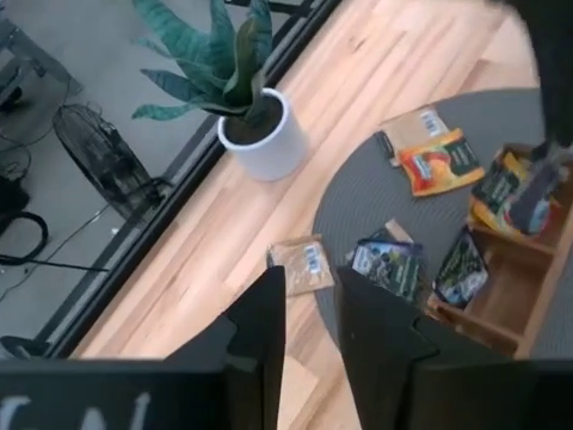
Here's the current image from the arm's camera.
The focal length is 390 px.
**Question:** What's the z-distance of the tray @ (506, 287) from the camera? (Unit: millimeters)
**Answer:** Close to 345 mm.

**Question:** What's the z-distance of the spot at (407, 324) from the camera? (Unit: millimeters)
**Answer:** Close to 71 mm.

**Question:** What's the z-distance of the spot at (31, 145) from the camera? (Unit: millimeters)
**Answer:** Close to 2390 mm.

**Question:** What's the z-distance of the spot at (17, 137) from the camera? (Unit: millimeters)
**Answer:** Close to 2472 mm.

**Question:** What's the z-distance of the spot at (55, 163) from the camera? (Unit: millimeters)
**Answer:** Close to 2205 mm.

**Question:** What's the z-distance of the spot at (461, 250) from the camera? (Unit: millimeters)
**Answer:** Close to 329 mm.

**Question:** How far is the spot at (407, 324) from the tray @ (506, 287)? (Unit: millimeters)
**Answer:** I'd say 328 mm.

